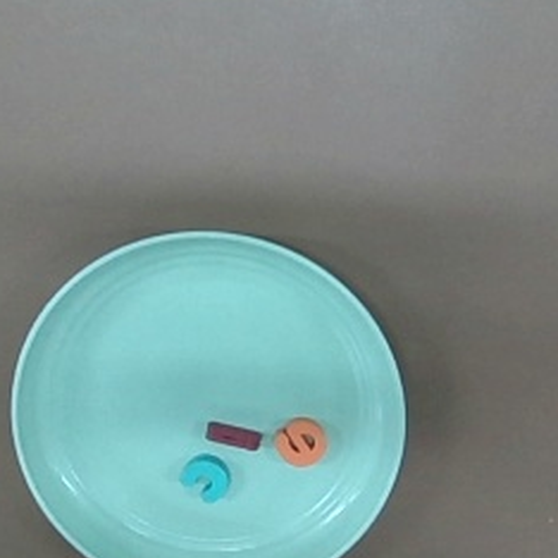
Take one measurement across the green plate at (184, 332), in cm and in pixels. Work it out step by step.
Physical size ≈ 19.7 cm
Edge pixels: (13, 414), (404, 414)
Size in the image = 404 − 13 = 391 px
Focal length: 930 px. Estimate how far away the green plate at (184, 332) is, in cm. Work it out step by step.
Depth = focal length × physical size ÷ size in the image = 930 × 19.7 ÷ 391 = 46.9 cm
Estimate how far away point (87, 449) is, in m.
0.489
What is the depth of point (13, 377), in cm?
49.1
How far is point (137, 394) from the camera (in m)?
0.485
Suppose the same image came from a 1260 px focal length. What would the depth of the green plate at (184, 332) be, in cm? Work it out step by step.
Depth = focal length × physical size ÷ size in the image = 1260 × 19.7 ÷ 391 = 63.5 cm
